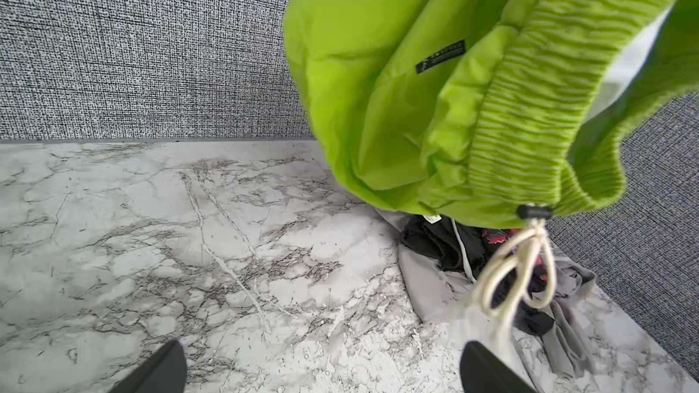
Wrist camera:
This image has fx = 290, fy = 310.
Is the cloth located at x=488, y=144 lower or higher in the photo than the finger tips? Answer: higher
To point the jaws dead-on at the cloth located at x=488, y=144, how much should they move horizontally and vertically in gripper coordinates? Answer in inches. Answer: right: 3.2, then up: 1.7
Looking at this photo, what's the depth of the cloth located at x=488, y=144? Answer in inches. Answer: 5.4
